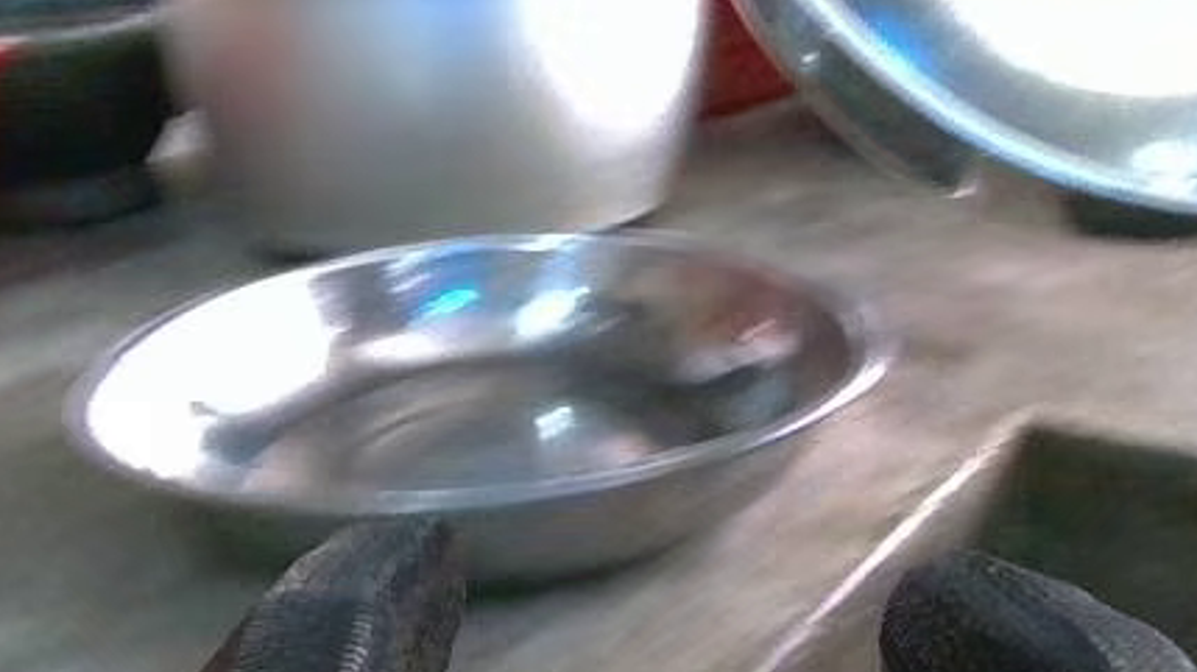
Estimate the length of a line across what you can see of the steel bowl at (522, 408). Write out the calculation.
Physical span: about 14.3 cm
Opposite edges: (68, 408), (838, 408)
Span in the image = 838 - 68 = 770 px
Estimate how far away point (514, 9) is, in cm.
36.5
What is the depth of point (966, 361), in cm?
30.2
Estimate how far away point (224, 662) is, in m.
0.072
